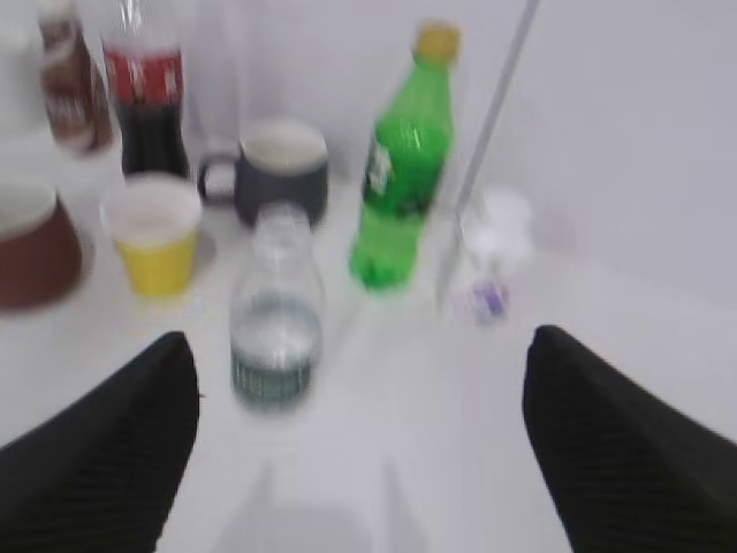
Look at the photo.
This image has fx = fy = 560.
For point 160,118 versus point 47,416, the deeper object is point 160,118.
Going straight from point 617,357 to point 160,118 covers 0.42 m.
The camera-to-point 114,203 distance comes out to 0.42 m.
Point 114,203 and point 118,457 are 0.38 m apart.
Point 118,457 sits 0.09 m from the camera.
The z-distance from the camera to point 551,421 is 0.11 m.
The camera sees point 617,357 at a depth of 0.46 m.
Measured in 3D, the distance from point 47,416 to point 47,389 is 0.02 m.
